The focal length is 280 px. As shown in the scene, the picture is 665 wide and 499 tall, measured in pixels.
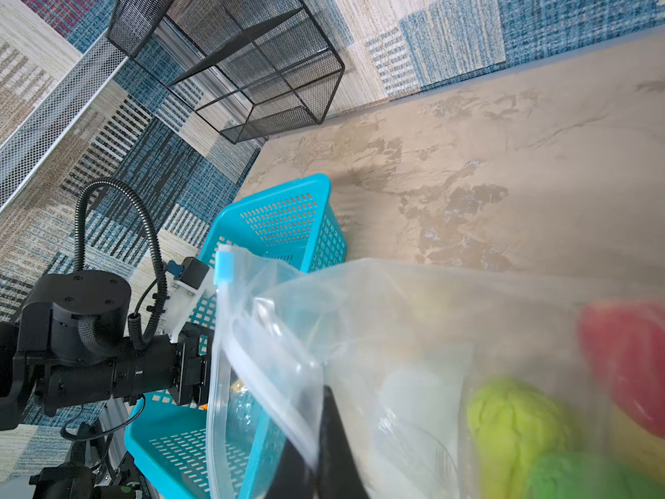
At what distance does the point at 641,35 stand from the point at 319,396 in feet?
1.625

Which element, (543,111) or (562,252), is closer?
(562,252)

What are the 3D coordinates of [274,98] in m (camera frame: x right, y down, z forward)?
(-0.141, -0.338, 0.659)

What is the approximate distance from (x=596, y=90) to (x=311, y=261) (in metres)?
0.354

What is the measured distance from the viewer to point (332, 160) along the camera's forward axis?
55.4cm

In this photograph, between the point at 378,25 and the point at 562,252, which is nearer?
the point at 562,252

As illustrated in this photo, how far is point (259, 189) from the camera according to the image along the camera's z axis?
687mm

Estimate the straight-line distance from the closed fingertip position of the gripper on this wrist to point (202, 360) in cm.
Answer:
25.8

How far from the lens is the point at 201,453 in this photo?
1.075 feet

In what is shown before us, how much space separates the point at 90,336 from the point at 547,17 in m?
0.594

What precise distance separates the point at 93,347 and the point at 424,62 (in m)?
0.565

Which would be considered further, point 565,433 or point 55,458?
point 55,458

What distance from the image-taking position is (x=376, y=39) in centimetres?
47.6

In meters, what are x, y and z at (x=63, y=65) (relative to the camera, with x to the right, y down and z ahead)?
(-0.540, -0.346, 0.526)

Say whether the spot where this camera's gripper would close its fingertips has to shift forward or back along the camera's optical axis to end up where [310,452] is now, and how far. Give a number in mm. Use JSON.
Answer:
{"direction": "back", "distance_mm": 27}

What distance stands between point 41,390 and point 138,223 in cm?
51.7

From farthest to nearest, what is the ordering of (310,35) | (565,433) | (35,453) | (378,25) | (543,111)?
(35,453) > (310,35) > (378,25) > (543,111) > (565,433)

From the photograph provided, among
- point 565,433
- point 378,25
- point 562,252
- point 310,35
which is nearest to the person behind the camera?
point 565,433

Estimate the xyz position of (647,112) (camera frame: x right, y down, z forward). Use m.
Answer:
(0.296, -0.122, 0.284)

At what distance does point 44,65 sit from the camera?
507mm

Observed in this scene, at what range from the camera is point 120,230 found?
0.628 metres

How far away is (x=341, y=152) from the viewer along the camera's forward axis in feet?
1.794

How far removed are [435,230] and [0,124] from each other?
30.27 inches

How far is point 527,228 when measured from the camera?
0.295 metres

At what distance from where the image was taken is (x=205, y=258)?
1.510 ft

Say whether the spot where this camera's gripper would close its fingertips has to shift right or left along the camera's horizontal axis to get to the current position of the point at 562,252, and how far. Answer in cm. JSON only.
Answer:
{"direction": "right", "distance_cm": 21.5}

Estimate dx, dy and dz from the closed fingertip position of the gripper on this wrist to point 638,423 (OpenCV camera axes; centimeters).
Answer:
(20.2, 5.4, 9.9)
